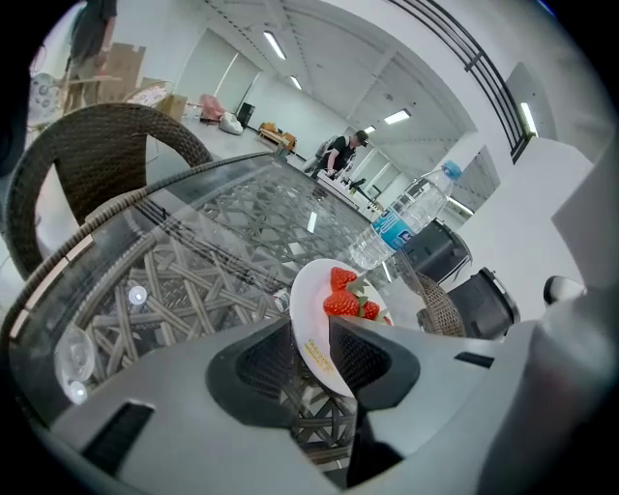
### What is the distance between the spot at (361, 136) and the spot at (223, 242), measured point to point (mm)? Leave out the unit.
2243

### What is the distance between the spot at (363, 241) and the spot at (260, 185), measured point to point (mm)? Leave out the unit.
218

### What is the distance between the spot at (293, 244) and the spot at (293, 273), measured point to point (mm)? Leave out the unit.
52

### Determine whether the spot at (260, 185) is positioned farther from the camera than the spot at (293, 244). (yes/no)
Yes

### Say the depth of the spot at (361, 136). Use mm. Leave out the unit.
1643

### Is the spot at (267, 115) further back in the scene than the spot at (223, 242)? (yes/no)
Yes

